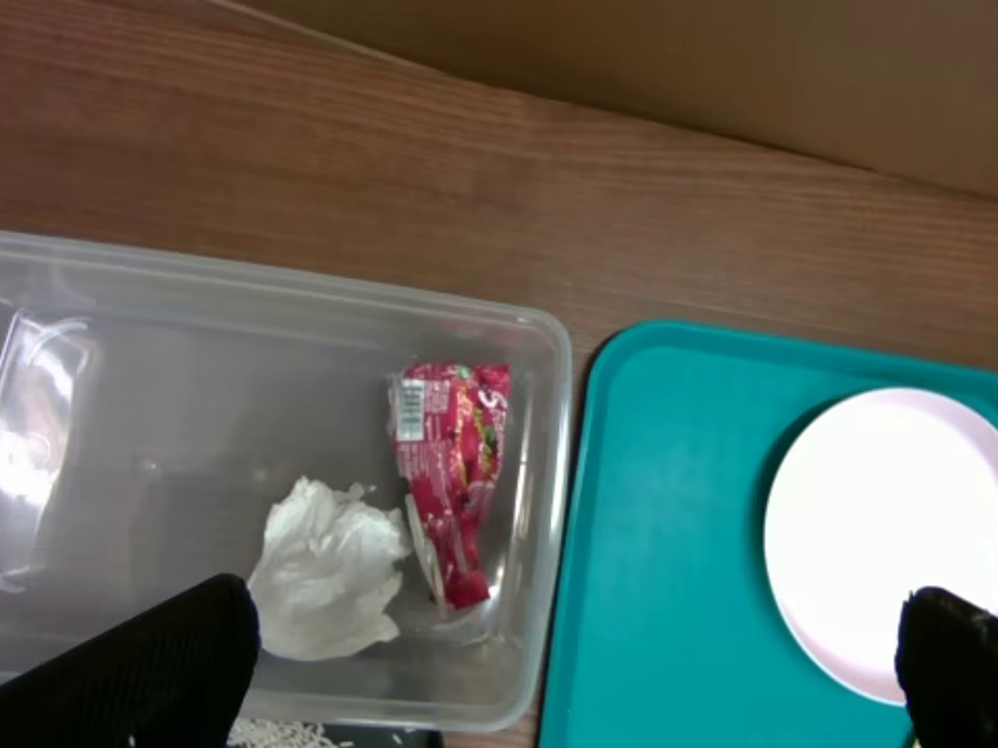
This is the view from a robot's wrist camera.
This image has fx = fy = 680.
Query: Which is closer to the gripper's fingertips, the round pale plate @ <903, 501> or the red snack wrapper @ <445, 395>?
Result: the red snack wrapper
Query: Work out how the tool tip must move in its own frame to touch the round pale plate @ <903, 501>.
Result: 0.207 m right, 0.190 m down, 0.281 m forward
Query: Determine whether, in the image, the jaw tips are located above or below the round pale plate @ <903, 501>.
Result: below
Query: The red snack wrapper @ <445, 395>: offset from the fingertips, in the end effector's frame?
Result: 0.075 m left, 0.104 m down, 0.262 m forward
